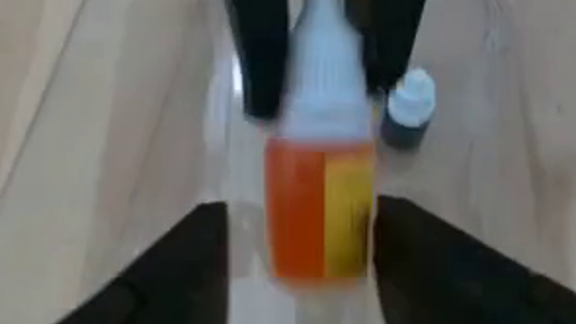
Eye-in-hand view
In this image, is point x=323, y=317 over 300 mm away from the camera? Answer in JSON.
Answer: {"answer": false}
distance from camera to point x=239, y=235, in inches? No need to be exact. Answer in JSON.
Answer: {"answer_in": 10}
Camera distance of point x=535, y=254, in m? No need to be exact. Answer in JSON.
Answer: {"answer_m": 0.25}
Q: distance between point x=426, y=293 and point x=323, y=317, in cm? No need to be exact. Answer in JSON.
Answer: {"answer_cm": 17}
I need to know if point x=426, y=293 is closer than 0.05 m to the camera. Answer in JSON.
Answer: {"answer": false}
